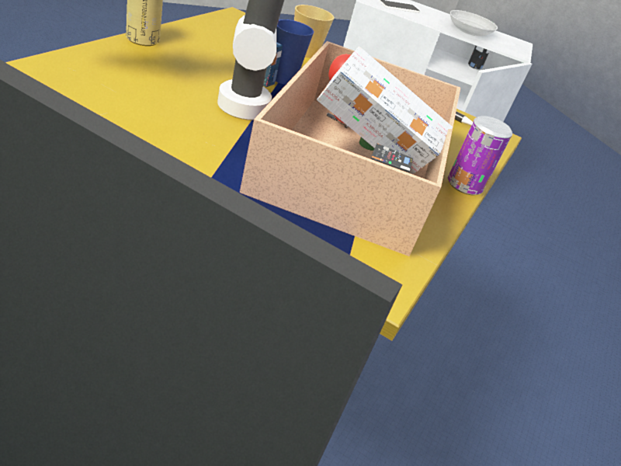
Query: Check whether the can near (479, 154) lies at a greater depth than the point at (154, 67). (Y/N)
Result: N
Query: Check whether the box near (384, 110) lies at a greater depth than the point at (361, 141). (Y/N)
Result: N
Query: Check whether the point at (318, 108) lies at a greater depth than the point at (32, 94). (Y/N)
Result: Y
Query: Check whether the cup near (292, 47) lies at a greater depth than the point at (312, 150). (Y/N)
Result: Y
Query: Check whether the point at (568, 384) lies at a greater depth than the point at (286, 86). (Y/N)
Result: Y
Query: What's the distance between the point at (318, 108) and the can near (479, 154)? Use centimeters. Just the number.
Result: 32.8
